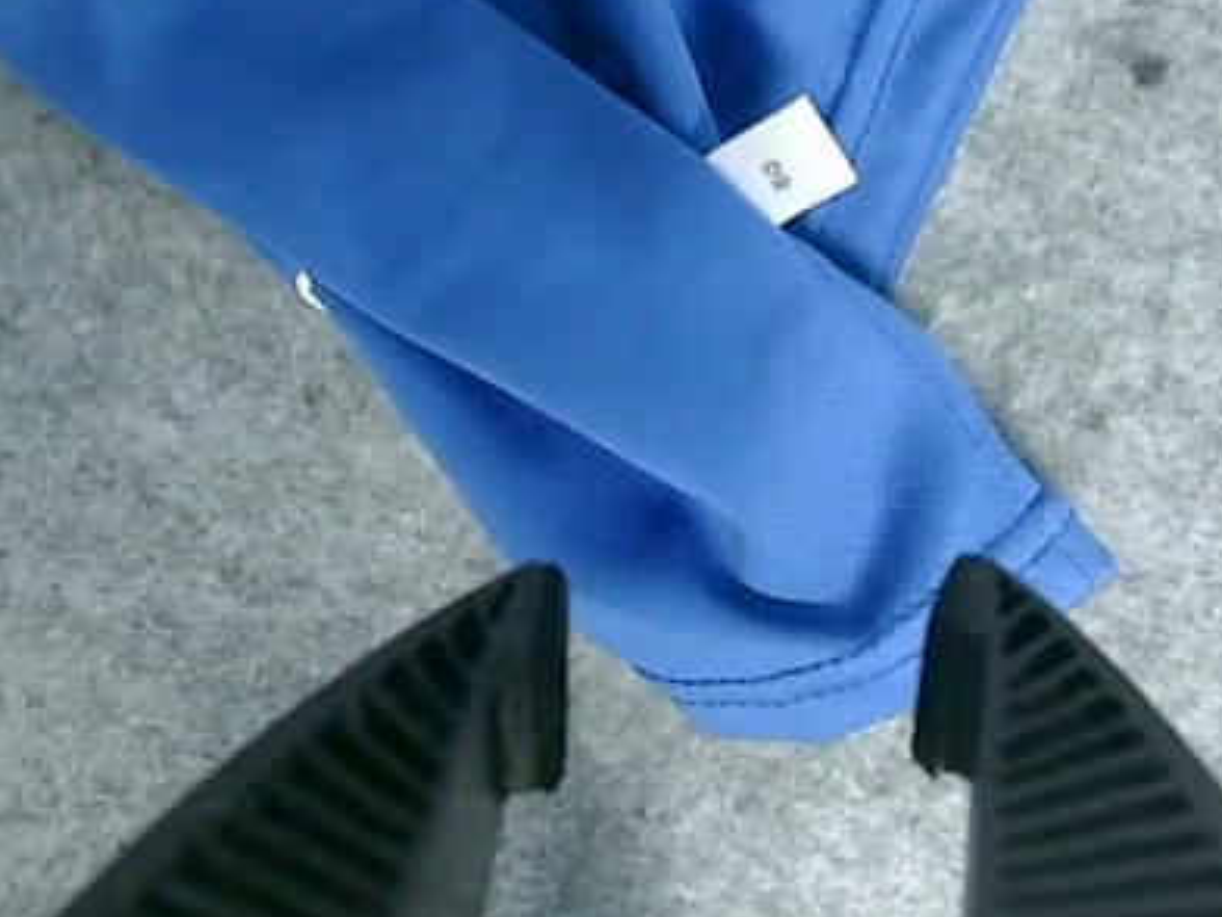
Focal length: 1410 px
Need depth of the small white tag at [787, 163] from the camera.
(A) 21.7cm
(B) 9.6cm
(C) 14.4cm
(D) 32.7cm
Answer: A
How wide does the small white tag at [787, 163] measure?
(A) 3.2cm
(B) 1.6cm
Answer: B
